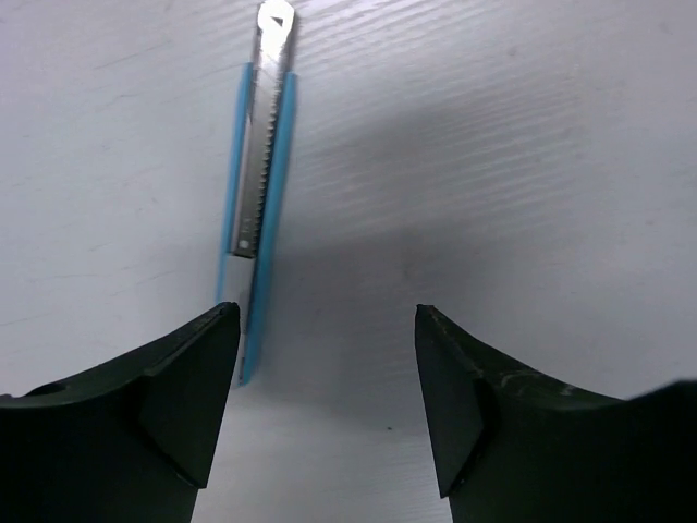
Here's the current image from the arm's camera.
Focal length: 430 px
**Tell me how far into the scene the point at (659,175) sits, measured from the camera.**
137 millimetres.

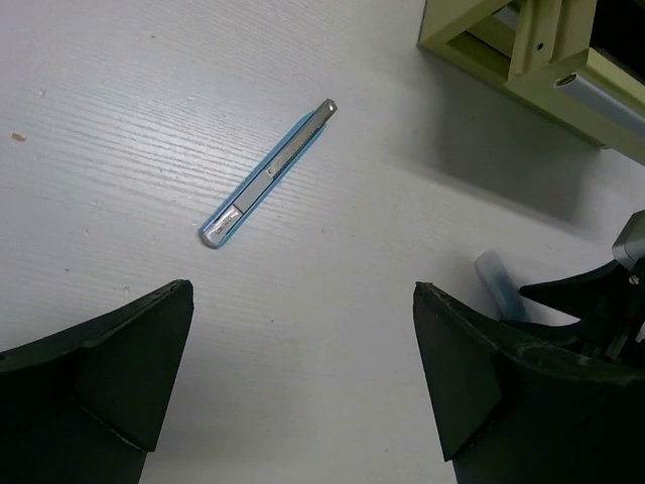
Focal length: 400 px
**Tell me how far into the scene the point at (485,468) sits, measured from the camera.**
87 millimetres.

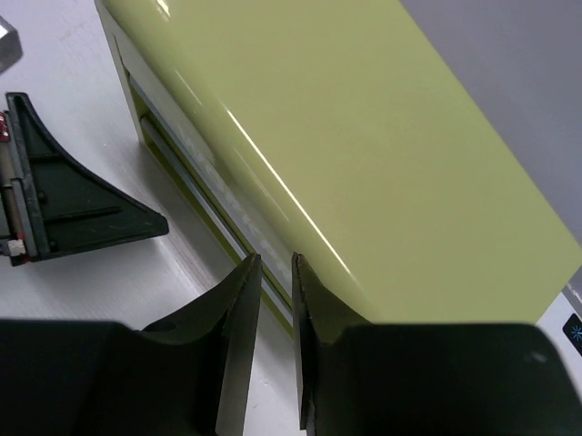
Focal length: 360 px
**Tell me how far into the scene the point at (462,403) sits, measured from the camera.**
29 millimetres.

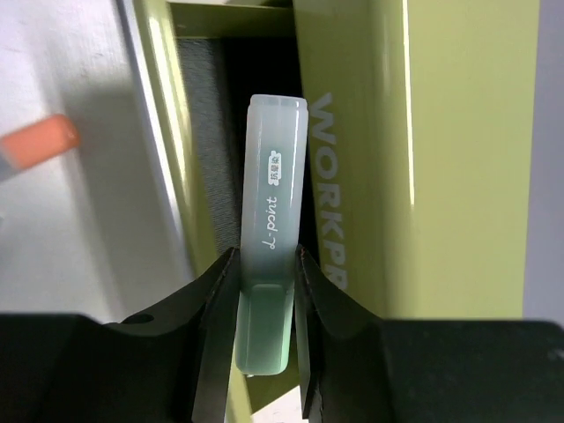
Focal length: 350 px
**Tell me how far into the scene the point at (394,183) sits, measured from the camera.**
160 millimetres.

